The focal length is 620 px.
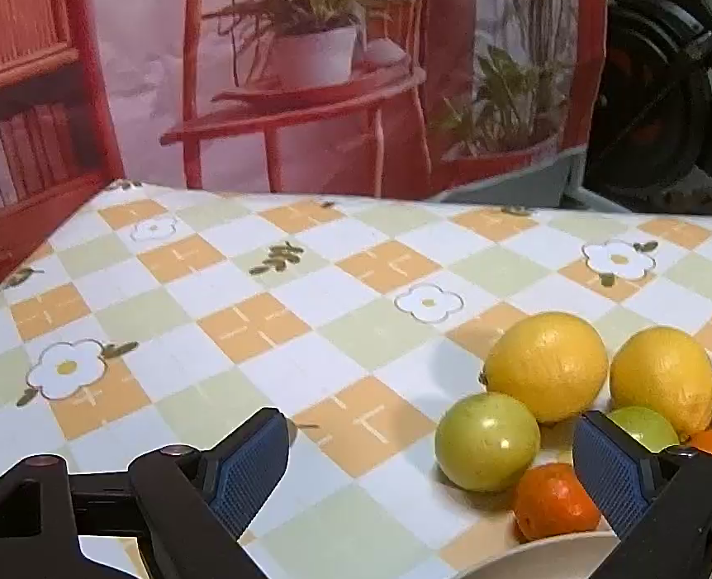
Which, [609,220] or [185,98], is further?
[185,98]

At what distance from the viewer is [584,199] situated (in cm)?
140.2

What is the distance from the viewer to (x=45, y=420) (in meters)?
0.32

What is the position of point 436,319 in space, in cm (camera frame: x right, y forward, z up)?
(5.0, 38.7, -1.9)

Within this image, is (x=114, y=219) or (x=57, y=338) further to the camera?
(x=114, y=219)

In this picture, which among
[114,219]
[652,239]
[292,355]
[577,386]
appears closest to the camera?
[577,386]

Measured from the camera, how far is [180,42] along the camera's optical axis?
0.73 metres

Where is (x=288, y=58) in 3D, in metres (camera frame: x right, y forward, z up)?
(-0.101, 0.836, 0.327)

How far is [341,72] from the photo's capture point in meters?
0.90

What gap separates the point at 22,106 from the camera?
2.106 feet

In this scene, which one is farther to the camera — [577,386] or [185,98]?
[185,98]

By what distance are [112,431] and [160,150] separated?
556mm

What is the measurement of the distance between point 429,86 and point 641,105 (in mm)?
578

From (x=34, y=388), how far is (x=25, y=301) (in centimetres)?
10.7

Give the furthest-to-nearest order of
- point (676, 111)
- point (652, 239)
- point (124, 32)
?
1. point (676, 111)
2. point (124, 32)
3. point (652, 239)

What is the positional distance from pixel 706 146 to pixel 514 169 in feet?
1.53

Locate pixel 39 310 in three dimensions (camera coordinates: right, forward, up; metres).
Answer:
(-0.232, 0.410, -0.016)

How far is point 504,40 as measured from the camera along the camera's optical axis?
1053mm

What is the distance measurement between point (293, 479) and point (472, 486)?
0.09 meters

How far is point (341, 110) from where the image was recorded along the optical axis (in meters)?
0.93

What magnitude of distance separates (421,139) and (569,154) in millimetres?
443

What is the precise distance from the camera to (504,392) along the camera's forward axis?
0.944 feet

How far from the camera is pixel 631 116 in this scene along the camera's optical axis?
129.2 centimetres
